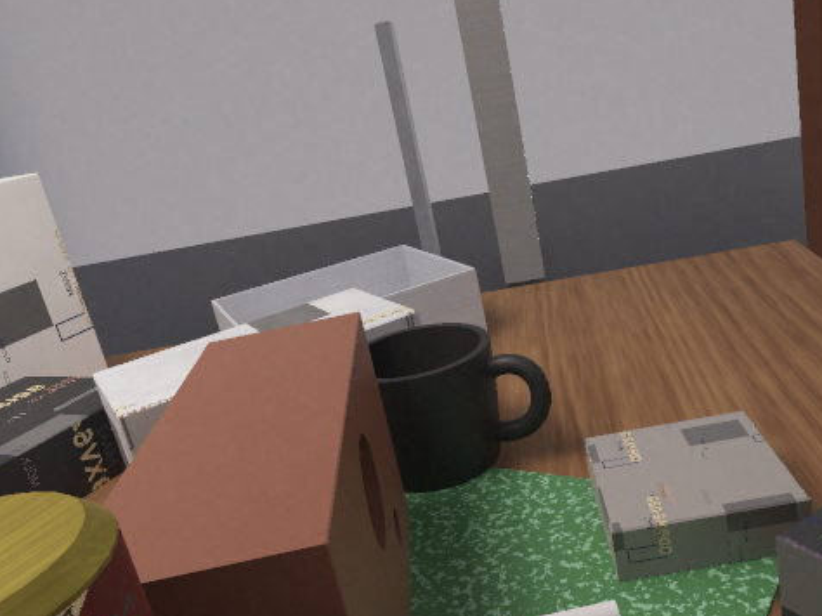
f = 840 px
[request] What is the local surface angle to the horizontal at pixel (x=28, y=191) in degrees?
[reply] 90
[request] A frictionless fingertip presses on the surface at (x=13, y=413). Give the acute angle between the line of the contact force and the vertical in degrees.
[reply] 0
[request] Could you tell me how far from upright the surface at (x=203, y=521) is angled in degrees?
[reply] 90
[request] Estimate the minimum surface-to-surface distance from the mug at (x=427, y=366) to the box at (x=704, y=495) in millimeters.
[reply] 30
